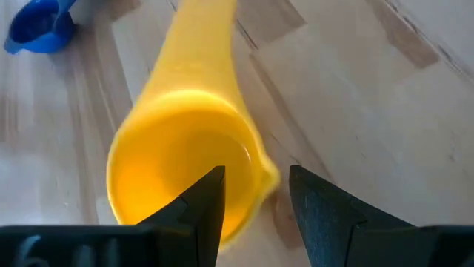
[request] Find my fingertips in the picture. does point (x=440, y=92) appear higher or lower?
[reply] Higher
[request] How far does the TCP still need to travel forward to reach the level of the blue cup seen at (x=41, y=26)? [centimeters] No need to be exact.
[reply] Roughly 14 cm
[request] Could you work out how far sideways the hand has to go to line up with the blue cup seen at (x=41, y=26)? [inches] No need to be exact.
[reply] 7 in to the left
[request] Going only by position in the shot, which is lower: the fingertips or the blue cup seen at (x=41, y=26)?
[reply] The fingertips
